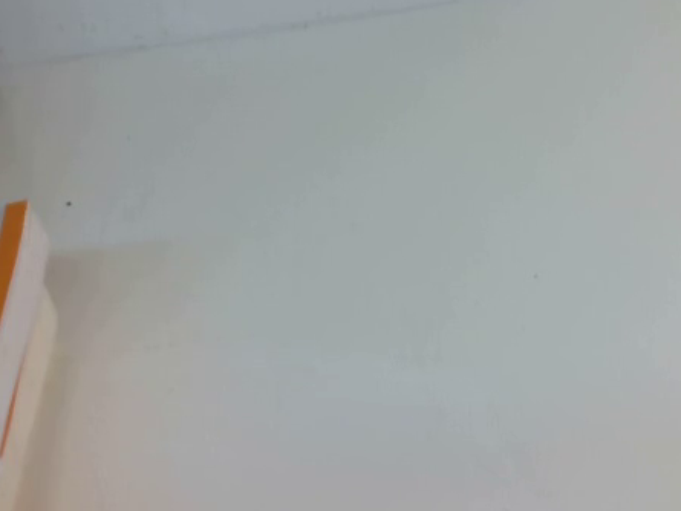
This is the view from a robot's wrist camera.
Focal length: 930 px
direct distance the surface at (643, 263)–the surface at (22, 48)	42.0cm
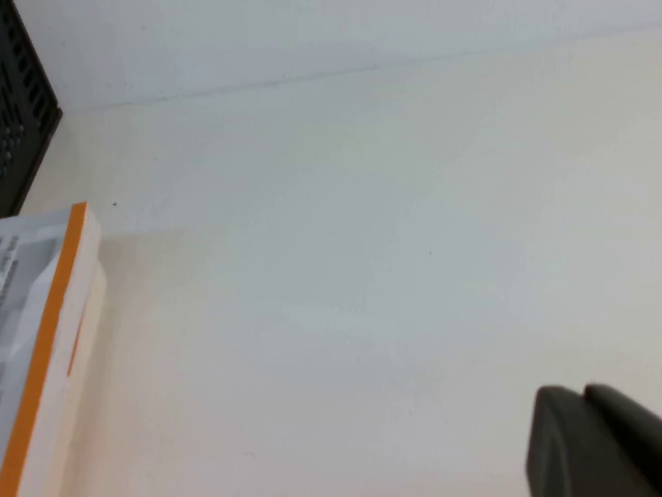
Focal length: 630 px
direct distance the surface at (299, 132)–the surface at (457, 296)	22.5cm
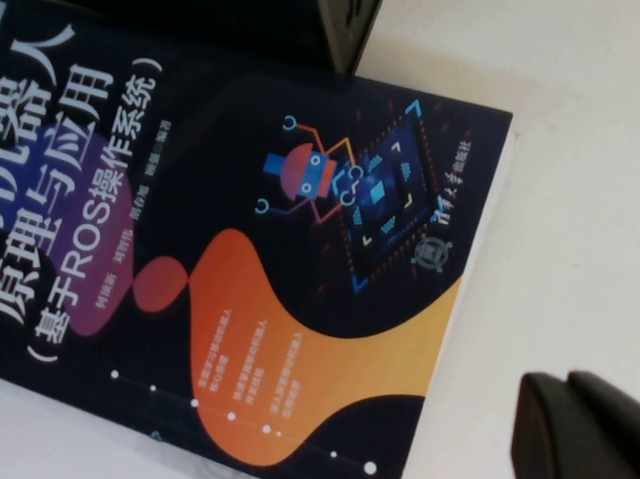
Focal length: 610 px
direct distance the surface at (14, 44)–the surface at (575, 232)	28.0cm
